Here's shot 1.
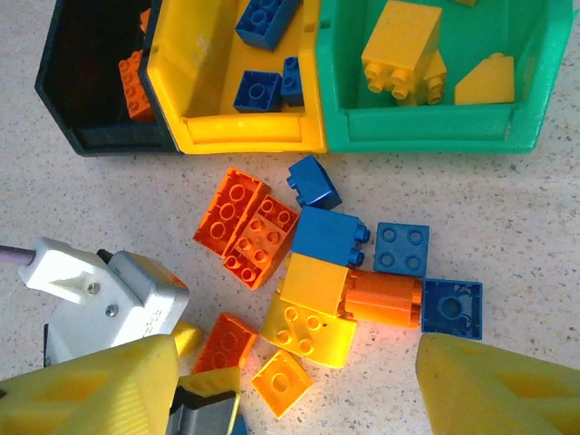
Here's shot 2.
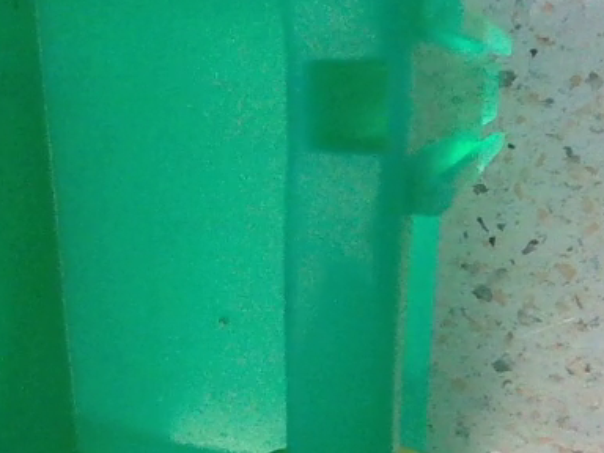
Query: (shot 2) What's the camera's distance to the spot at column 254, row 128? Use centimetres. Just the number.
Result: 13.2
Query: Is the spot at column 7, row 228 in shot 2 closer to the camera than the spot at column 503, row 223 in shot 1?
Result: yep
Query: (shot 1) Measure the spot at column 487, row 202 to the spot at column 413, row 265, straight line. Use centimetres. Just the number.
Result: 6.5
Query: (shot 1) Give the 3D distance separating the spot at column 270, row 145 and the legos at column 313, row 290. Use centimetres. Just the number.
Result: 10.5
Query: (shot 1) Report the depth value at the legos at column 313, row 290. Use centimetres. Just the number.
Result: 22.3
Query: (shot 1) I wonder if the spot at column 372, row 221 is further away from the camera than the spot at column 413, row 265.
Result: yep
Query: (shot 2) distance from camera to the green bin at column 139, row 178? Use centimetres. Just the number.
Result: 14.2
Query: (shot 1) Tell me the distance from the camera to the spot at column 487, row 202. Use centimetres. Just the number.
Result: 22.6
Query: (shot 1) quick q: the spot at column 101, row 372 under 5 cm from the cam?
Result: nope
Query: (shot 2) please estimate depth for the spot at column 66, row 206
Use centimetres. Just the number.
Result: 14.9
